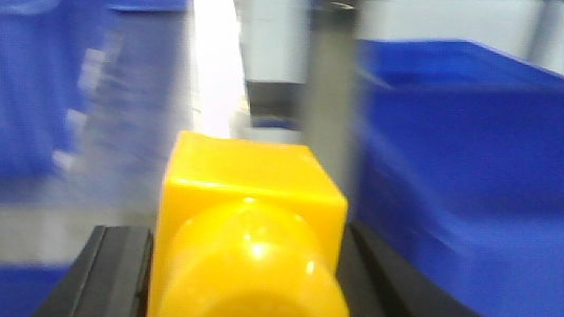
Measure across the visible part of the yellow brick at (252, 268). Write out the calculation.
Actual span ≈ 3.3 cm
Opposite edges: (152, 261), (336, 275)
Span in the image = sqrt((336 - 152)^2 + (275 - 261)^2) = 185 px
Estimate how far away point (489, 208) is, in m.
0.76
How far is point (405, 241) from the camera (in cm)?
53.7
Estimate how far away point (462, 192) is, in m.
0.79
